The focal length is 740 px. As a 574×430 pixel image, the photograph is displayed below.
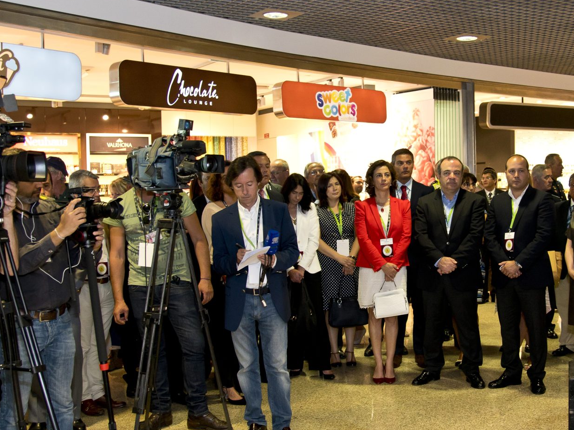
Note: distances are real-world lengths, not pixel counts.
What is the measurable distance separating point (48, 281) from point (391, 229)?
260cm

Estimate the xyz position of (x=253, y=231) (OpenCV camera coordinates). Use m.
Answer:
(-0.19, 0.10, 4.35)

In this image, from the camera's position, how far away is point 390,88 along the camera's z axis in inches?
360

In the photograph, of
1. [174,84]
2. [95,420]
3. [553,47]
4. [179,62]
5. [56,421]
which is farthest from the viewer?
[179,62]

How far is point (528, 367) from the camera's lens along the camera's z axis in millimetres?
5759

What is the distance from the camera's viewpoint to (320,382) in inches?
225

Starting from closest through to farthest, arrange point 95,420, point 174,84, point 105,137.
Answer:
point 95,420
point 174,84
point 105,137

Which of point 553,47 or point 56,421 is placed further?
point 553,47

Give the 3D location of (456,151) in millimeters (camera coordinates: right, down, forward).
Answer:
(2029, -763, 8730)

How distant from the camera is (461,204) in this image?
17.7 ft

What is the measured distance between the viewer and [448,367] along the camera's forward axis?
596 centimetres

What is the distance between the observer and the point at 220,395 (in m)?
4.34

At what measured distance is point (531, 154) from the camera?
38.5 feet

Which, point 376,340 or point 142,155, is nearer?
point 142,155

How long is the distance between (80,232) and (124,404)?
2.10 metres

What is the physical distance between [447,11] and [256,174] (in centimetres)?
282

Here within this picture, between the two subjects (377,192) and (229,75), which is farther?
(229,75)

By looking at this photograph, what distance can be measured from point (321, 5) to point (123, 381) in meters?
3.43

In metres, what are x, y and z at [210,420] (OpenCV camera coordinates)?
(-0.46, 1.27, 4.63)

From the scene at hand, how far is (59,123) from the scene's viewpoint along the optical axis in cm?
1151

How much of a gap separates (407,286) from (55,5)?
3.46 metres

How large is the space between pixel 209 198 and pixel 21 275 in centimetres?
201

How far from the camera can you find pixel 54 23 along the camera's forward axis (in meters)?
5.53
